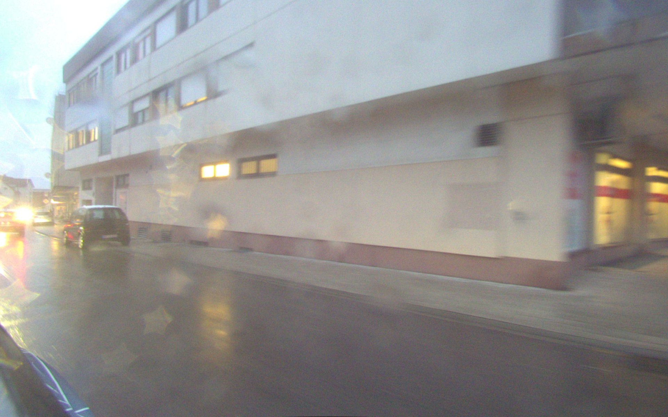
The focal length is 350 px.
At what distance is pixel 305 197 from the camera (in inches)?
392

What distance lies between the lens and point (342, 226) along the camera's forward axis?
357 inches

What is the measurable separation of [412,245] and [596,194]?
448 centimetres

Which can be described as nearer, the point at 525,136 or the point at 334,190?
the point at 525,136

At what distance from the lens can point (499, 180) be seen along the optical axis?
6.57 metres

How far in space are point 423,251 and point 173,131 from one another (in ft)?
35.6

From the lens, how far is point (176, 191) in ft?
49.9

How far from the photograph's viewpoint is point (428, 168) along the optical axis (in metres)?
7.51

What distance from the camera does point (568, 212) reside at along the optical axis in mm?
5850

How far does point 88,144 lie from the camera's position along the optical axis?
2143 cm

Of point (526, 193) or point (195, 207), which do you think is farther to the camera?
point (195, 207)

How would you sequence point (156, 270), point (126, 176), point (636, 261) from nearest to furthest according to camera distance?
point (636, 261) < point (156, 270) < point (126, 176)

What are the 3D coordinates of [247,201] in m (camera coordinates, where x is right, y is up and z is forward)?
(-2.77, 0.21, 11.80)

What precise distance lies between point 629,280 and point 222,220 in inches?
452

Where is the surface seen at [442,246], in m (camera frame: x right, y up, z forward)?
(2.39, -0.81, 7.28)

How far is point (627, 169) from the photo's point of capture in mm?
10644

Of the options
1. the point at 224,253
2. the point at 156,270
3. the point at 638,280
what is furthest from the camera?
the point at 156,270

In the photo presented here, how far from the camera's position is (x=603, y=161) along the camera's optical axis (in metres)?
8.00

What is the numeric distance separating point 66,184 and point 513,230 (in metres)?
34.5

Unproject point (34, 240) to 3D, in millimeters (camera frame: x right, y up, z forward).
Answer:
(-29679, -3249, 34990)

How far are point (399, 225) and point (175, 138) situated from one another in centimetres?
983

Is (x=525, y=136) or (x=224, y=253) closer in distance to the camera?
(x=525, y=136)

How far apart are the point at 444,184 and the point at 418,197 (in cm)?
64
